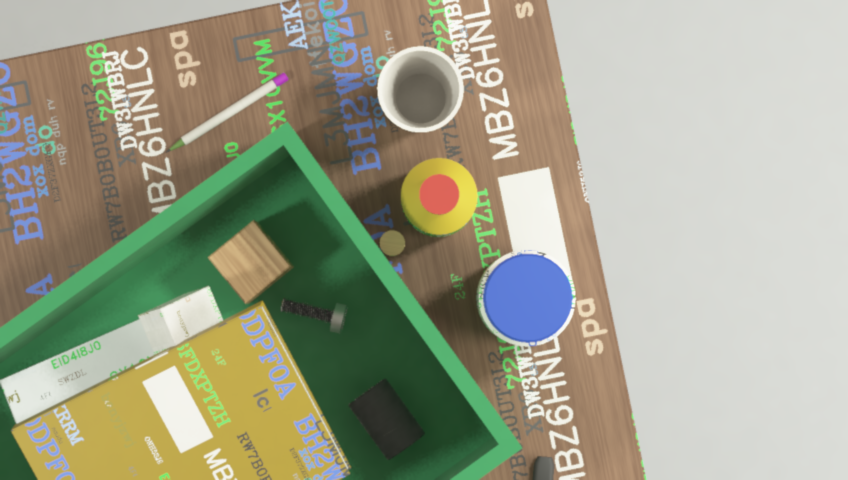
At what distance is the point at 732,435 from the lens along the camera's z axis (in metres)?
2.831

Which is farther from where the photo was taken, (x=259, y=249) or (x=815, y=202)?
(x=815, y=202)

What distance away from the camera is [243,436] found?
186.9cm

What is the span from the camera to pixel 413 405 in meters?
1.982

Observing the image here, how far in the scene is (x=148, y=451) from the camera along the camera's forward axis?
187.3 cm

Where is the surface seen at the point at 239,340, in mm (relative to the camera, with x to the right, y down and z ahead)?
(-137, 74, 1857)

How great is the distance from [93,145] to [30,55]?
0.288 ft

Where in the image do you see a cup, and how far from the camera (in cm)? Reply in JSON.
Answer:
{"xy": [420, 89], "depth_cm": 198.7}

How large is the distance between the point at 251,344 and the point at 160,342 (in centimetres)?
7.6

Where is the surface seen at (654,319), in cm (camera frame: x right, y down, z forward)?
(26.1, 9.0, 283.5)

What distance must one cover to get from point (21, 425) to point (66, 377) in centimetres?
8.9

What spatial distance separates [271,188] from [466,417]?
0.238 meters

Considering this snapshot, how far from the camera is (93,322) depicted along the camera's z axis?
1984mm

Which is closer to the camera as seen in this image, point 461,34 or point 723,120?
point 461,34

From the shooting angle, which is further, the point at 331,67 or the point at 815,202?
the point at 815,202

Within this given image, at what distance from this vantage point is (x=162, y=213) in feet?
6.131

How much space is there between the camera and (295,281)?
198.4 centimetres

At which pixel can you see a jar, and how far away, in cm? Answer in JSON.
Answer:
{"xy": [526, 298], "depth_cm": 187.5}

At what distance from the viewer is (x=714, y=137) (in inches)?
111.79
